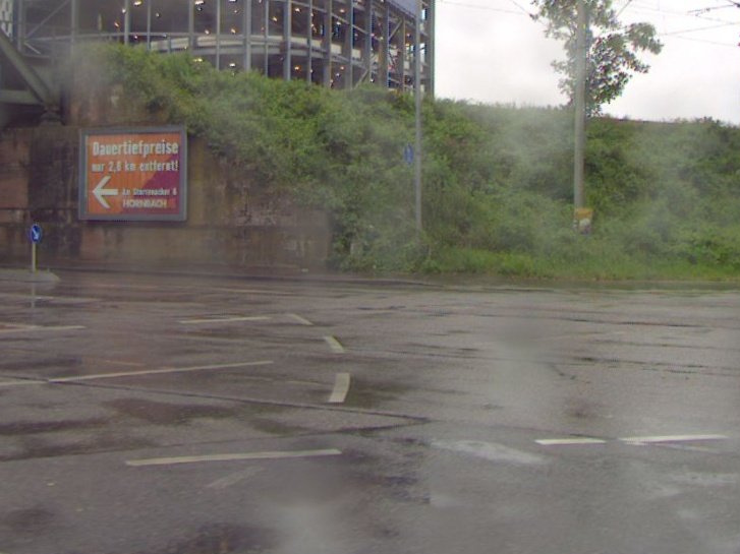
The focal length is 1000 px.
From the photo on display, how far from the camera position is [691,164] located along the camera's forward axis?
4263 centimetres

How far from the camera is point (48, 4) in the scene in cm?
7404

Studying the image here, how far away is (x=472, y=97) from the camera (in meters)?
43.0

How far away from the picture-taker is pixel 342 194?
2991 centimetres

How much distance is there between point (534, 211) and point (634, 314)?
16432 mm

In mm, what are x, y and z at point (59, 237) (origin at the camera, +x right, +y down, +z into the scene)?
(-10146, -1223, 31740)

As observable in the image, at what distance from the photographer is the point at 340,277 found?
25.5 metres

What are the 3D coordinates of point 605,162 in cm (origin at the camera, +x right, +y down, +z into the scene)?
(920, -445, 4128)

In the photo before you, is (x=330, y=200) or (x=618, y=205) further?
(x=618, y=205)

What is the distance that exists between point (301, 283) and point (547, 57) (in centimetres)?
1592

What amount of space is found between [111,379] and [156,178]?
244 inches

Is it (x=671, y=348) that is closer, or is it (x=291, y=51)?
(x=671, y=348)

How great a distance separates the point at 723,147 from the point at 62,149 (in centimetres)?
2986

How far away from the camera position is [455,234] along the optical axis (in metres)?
29.3

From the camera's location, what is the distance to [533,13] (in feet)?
129

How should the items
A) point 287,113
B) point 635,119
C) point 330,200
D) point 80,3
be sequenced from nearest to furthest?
point 330,200 → point 287,113 → point 635,119 → point 80,3

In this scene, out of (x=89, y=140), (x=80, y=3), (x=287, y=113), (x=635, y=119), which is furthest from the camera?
(x=80, y=3)

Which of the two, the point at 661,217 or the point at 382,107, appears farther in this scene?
the point at 382,107

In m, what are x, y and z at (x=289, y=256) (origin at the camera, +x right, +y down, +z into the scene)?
(-2.37, -0.57, 29.15)

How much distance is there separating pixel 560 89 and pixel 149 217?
16.6 metres

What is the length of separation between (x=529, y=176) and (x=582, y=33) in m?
5.99

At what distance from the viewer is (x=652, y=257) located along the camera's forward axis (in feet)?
98.1

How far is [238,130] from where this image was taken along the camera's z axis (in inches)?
1182
